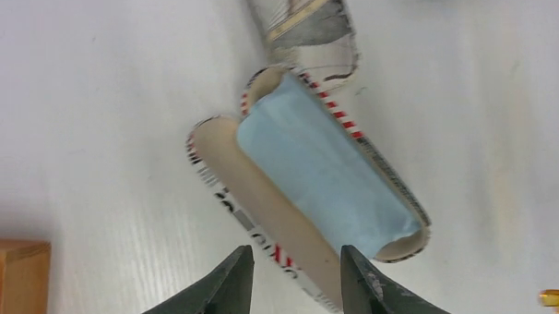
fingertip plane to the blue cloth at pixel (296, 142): 0.110 meters
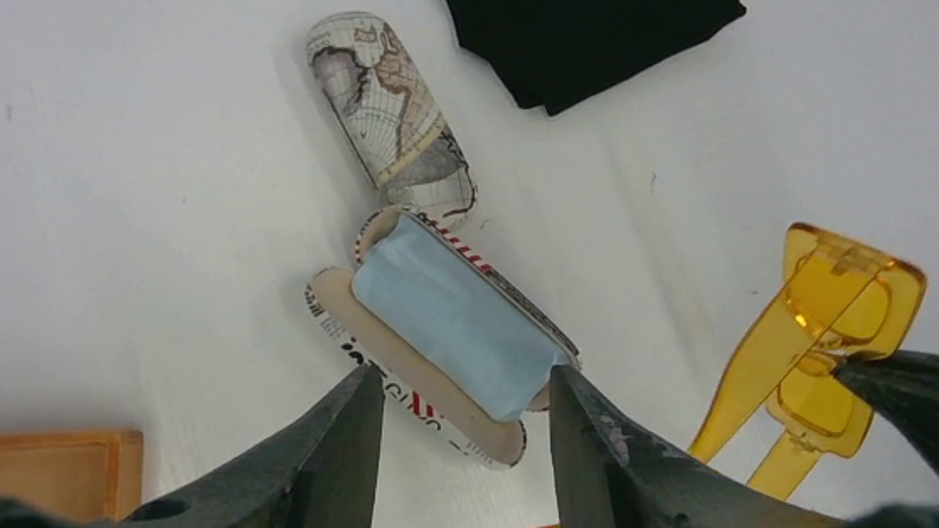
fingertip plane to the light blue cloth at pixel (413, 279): 0.180 meters
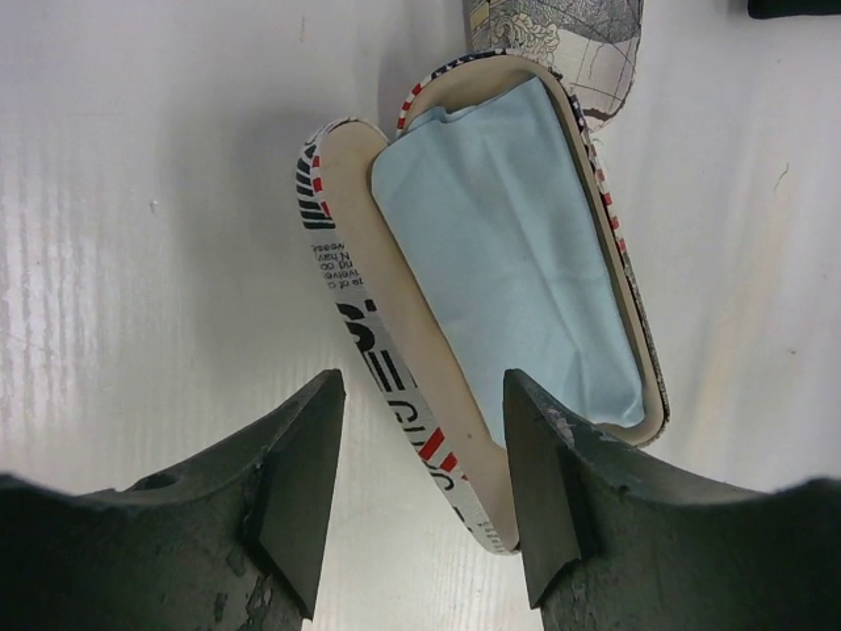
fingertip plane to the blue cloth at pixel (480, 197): 0.058 meters
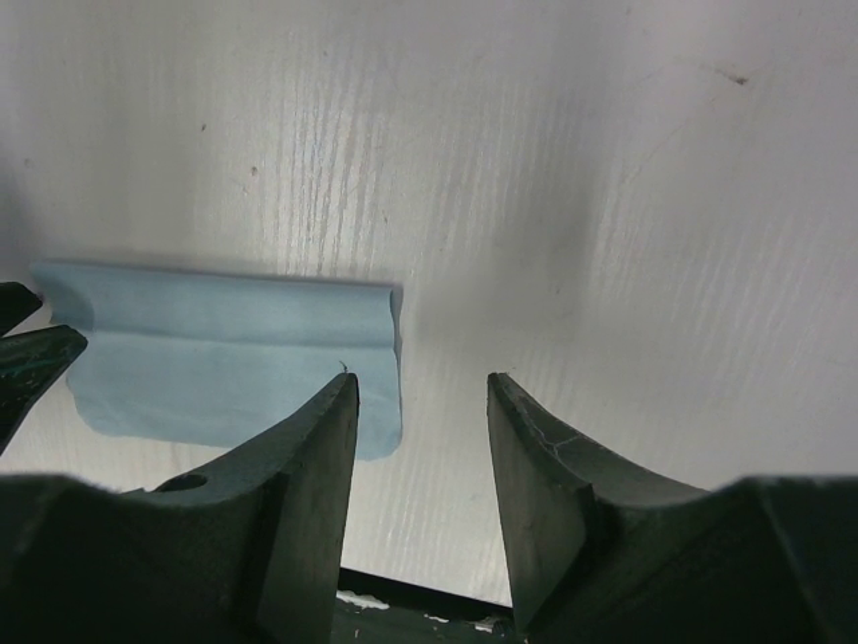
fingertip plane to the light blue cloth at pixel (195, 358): 0.034 meters
